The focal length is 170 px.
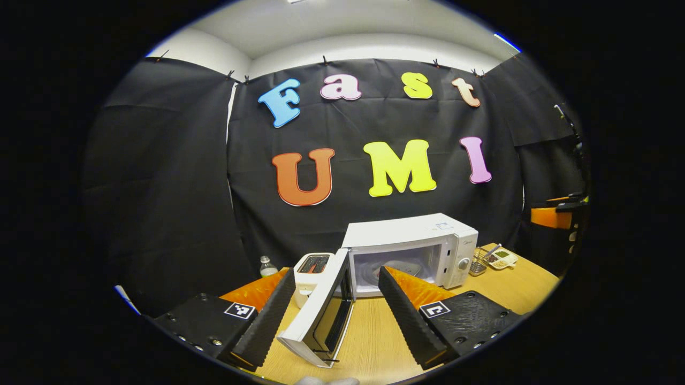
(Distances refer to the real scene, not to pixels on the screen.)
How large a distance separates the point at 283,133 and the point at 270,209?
0.433 meters

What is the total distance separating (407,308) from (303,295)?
1.361 feet

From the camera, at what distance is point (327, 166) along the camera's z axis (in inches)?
30.52

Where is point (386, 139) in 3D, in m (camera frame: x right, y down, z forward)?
(0.224, -0.306, 0.773)

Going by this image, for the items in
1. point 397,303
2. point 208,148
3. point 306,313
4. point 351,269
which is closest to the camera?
point 397,303

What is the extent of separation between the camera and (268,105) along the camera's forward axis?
2.499 ft

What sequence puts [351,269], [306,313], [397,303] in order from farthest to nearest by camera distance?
[351,269]
[306,313]
[397,303]

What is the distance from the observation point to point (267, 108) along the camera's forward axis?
2.507 feet

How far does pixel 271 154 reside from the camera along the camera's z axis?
769mm

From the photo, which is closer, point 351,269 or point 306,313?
point 306,313

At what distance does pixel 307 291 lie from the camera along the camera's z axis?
38.1 cm

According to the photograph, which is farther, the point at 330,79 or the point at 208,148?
the point at 330,79

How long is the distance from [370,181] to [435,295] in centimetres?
71.8

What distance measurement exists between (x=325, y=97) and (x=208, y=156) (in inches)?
26.79

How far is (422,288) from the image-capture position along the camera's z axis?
0.094 metres

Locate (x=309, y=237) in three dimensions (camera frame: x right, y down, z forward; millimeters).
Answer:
(-147, 231, 775)

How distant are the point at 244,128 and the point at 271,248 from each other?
74.4 centimetres

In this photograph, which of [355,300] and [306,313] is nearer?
[306,313]

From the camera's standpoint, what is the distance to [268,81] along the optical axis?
2.476ft

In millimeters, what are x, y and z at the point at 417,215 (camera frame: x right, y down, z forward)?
(375, 114, 768)

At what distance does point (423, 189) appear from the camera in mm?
768

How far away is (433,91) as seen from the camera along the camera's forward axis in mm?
744

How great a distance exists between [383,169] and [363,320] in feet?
2.281
